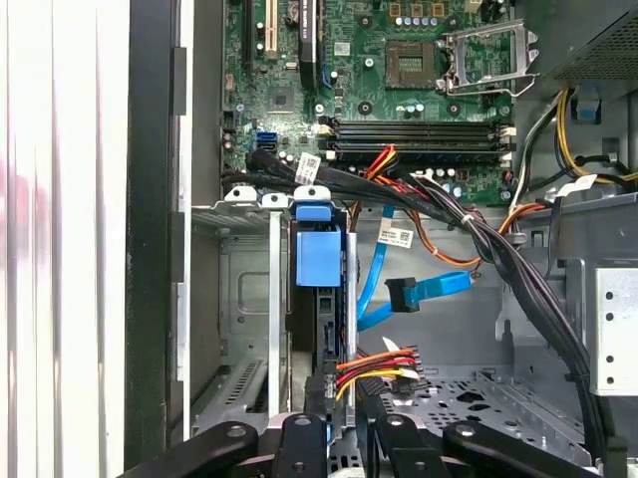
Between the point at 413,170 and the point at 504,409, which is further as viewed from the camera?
the point at 413,170

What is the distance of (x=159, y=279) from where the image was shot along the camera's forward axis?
0.173 meters

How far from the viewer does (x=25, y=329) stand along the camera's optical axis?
34.8 cm

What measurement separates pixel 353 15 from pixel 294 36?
0.177 feet

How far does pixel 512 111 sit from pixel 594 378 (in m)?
0.242

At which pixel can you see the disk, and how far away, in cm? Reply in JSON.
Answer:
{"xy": [322, 263], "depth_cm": 19.0}

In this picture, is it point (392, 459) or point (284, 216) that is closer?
point (392, 459)

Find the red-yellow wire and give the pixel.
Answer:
(375, 366)

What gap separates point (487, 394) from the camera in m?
0.302

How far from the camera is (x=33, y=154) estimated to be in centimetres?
35.1

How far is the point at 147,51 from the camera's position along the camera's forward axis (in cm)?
17.5

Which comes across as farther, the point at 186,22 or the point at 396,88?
the point at 396,88

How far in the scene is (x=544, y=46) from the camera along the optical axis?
29.8 cm

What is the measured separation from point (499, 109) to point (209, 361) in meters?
0.314

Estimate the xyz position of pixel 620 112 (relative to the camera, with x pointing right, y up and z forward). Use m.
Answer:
(0.268, 0.116, 0.345)

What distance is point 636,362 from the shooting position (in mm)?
186

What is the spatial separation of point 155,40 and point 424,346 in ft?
0.984

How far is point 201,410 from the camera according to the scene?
233mm

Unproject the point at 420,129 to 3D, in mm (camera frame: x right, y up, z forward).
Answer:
(85, 93, 325)
